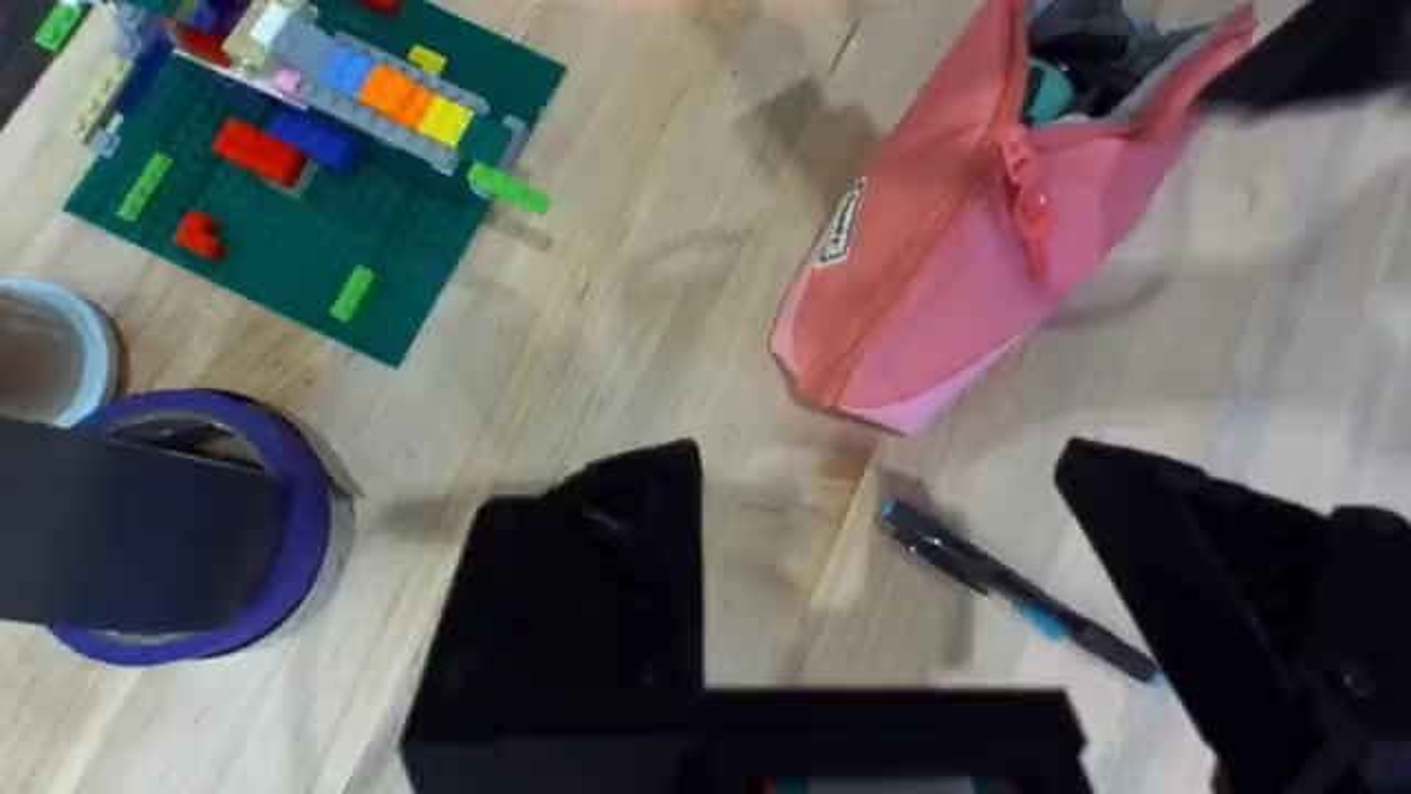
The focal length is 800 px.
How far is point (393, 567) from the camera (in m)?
0.330
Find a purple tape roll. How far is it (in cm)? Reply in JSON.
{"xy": [287, 455], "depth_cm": 28.7}
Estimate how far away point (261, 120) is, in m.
0.355
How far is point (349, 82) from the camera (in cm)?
30.1
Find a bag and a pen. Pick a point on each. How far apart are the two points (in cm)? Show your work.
Bag: at (986, 212), depth ≈ 28.4 cm
Pen: at (953, 554), depth ≈ 33.8 cm
Gap across the image ≈ 13.1 cm
Depth gap = 33.8 − 28.4 = 5.4 cm
Straight-line distance = √(gap across the image² + depth gap²) = √(13.1² + 5.4²) = 14.2 cm
